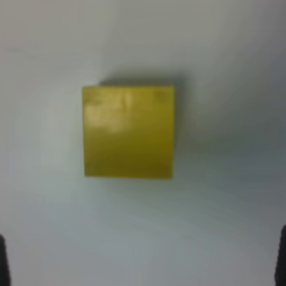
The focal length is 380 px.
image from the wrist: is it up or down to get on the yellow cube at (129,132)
up
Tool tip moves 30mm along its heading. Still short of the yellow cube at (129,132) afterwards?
yes
